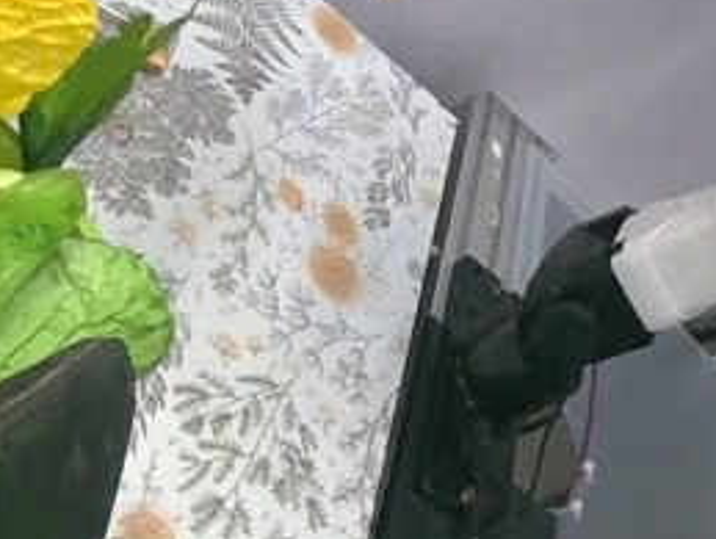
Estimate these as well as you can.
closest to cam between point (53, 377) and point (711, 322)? point (53, 377)
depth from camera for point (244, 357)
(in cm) 58
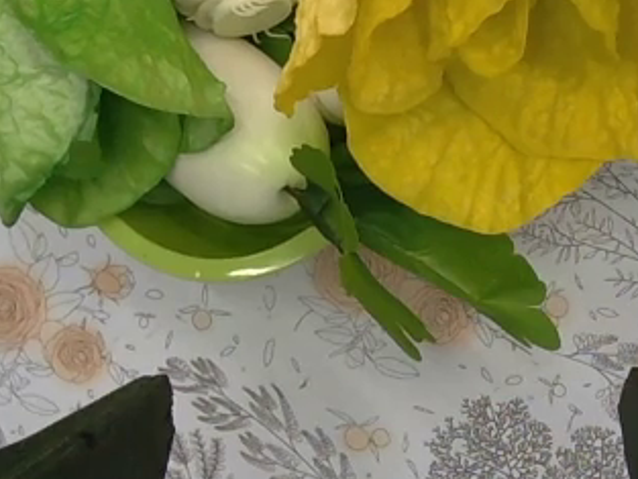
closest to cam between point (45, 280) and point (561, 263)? point (561, 263)
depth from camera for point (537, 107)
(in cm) 25
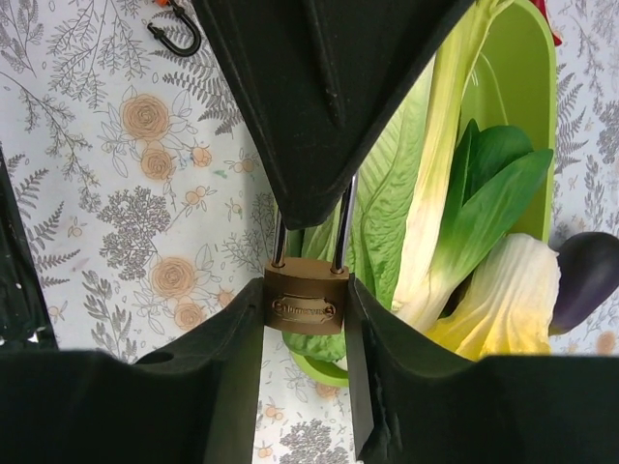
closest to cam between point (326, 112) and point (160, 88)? point (326, 112)
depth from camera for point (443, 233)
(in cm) 33
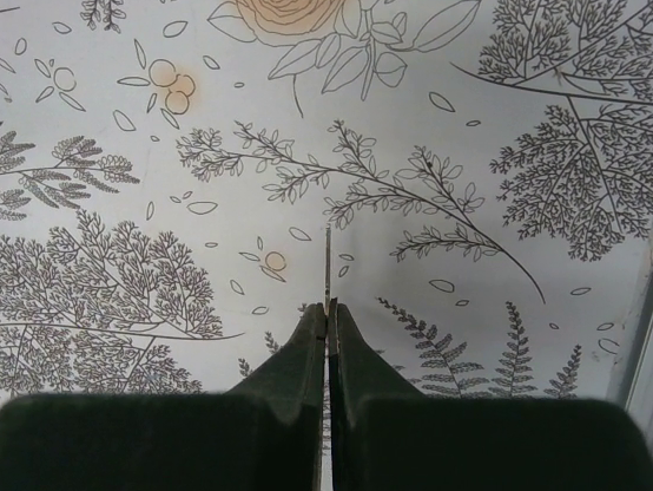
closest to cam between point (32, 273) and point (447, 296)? point (447, 296)
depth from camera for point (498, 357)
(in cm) 16
